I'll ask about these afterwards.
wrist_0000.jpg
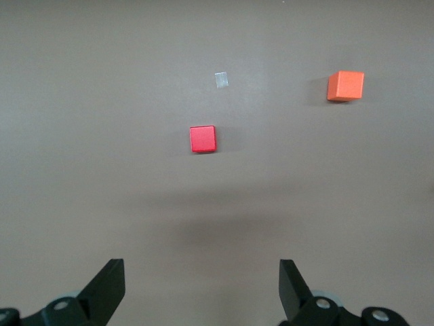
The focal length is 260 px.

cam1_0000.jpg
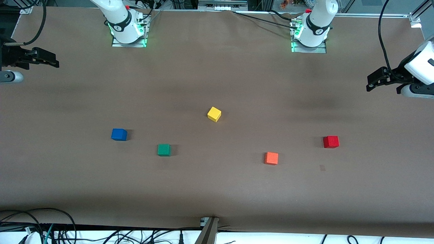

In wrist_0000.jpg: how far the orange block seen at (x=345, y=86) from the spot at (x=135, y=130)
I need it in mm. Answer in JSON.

{"answer_mm": 428}

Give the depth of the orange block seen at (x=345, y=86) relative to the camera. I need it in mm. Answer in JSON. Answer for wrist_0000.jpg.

{"answer_mm": 494}

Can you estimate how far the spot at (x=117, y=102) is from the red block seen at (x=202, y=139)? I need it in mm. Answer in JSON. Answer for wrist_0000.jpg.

{"answer_mm": 201}

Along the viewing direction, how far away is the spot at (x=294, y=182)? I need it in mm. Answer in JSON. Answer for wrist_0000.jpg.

{"answer_mm": 571}

